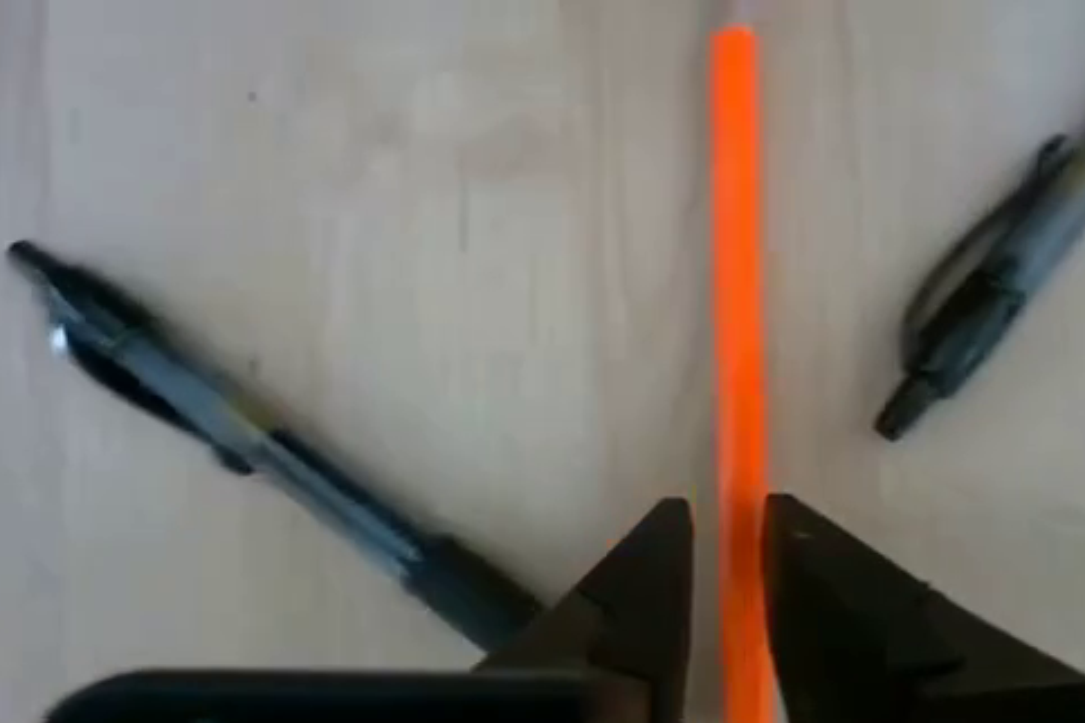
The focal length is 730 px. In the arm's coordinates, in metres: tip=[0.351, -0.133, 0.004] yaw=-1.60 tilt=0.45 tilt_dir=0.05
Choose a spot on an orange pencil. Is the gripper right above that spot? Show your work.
Orange pencil: at (735, 41)
Where the gripper would land: (713, 535)
Offset right in the image ≈ 0.004 m
Offset up in the image ≈ 0.079 m
Image right, in the arm's axes = (cos(yaw), sin(yaw)) = (cos(-1.60), sin(-1.60)) = (-0.029, -1.000)
Image up, in the arm's axes = (-sin(yaw), cos(yaw)) = (1.000, -0.029)
Move = offset right × image right + offset up × image up = 0.004 × (-0.029, -1.000) + 0.079 × (1.000, -0.029) = (0.079, -0.006) m
Target = tip + move = (0.351, -0.133) + (0.079, -0.006) = (0.430, -0.139) m
Distance to move = √(0.079² + (-0.006)²) = 0.079 m
Lined up (within 0.02 m)? 0.079 ≥ 0.02, so no
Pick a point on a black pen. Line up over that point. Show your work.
Black pen: at (994, 270)
Where the gripper would land: (713, 535)
Offset right in the image ≈ 0.044 m
Offset up in the image ≈ 0.041 m
Image right, in the arm's axes = (cos(yaw), sin(yaw)) = (cos(-1.60), sin(-1.60)) = (-0.029, -1.000)
Image up, in the arm's axes = (-sin(yaw), cos(yaw)) = (1.000, -0.029)
Move = offset right × image right + offset up × image up = 0.044 × (-0.029, -1.000) + 0.041 × (1.000, -0.029) = (0.040, -0.045) m
Target = tip + move = (0.351, -0.133) + (0.040, -0.045) = (0.391, -0.178) m
Distance to move = √(0.040² + (-0.045)²) = 0.060 m
Lined up already (within 0.02 m)? 0.060 ≥ 0.02, so no
